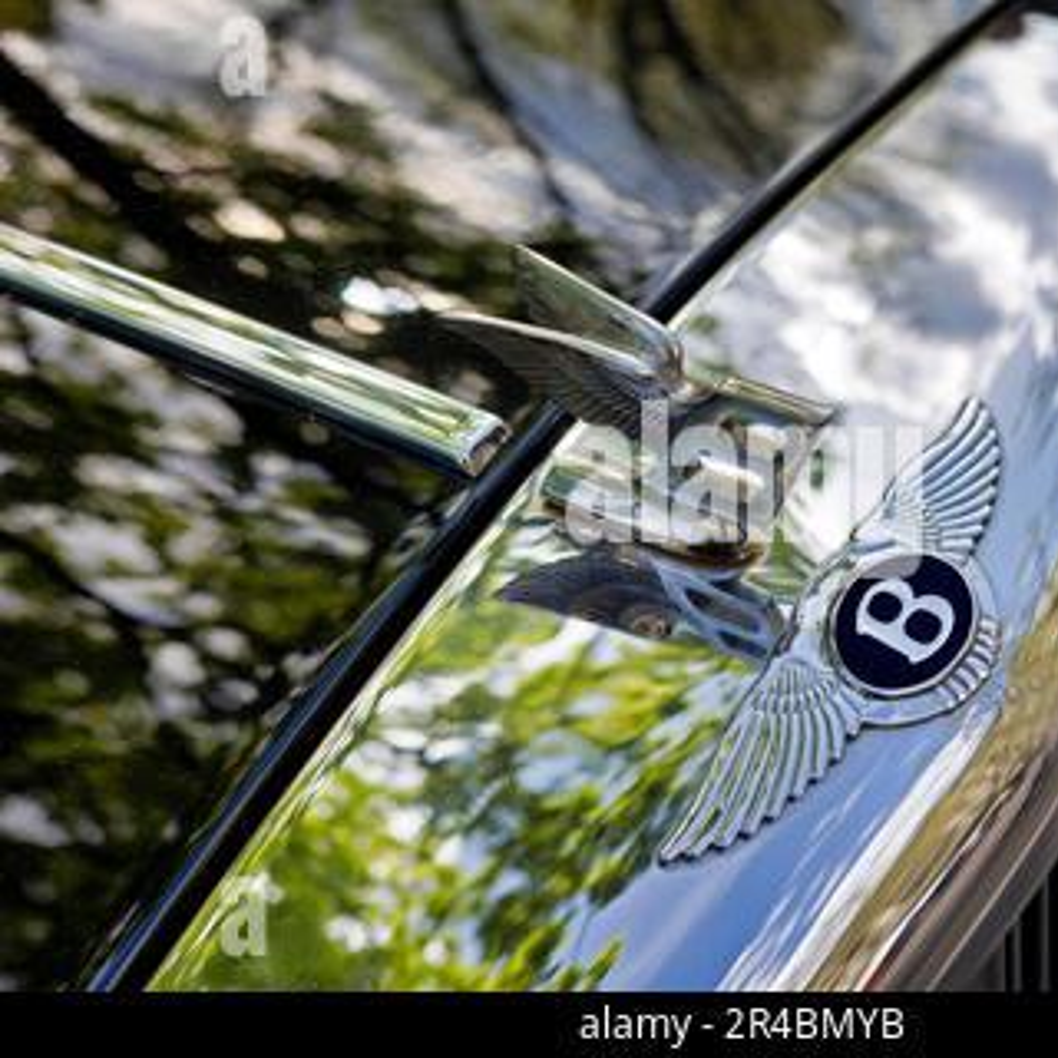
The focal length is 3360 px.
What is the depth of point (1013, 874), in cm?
70.9
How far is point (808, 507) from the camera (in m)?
0.700
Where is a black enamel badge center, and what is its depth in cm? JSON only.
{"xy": [904, 623], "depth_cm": 68.1}
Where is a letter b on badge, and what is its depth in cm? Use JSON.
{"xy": [904, 616], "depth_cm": 68.2}
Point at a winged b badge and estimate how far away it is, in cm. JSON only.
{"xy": [864, 639], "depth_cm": 68.0}
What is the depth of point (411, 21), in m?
0.772
